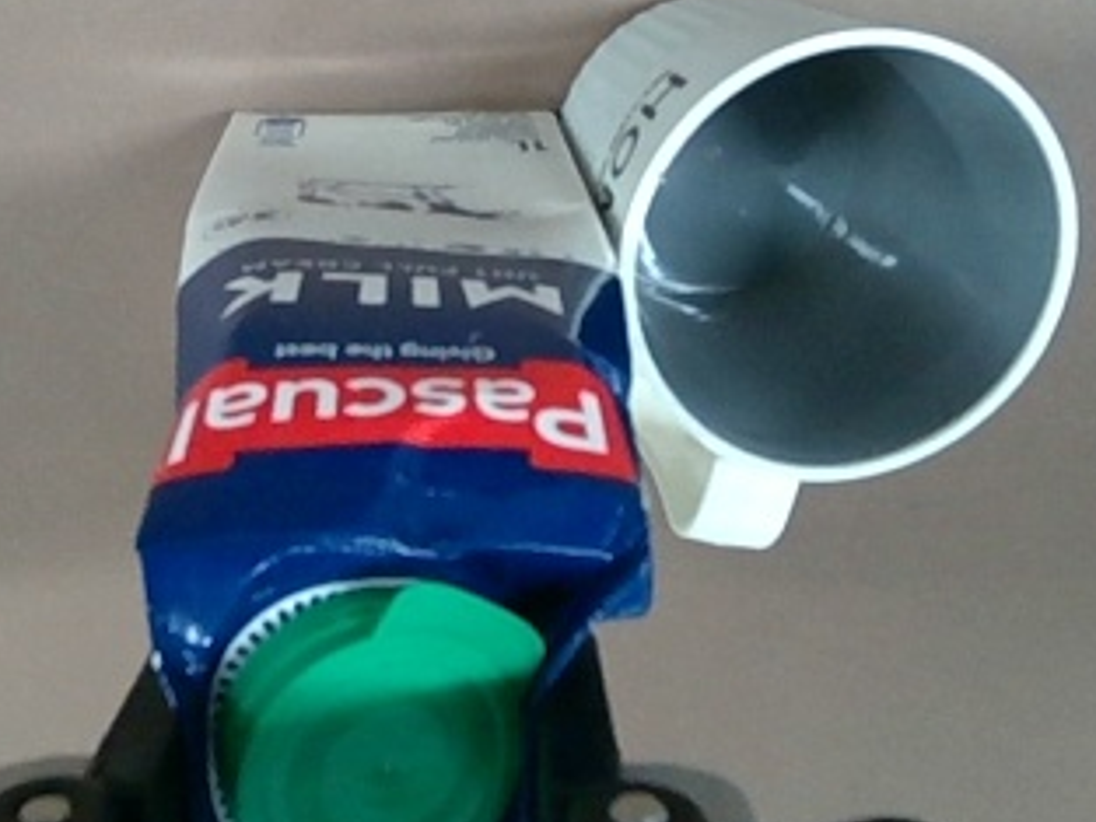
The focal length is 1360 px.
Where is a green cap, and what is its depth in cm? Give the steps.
Position in the image: (365, 722)
Edges: (218, 746), (519, 746)
Size in the image = 519 - 218 = 301 px
Real size ≈ 2.8 cm
Depth = focal length · real size / size in the image = 1360 · 2.8 / 301 = 12.7 cm
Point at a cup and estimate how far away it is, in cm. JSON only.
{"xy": [835, 197], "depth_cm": 31.4}
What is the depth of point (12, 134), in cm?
31.2
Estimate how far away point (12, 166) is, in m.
0.31
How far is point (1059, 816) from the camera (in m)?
0.39
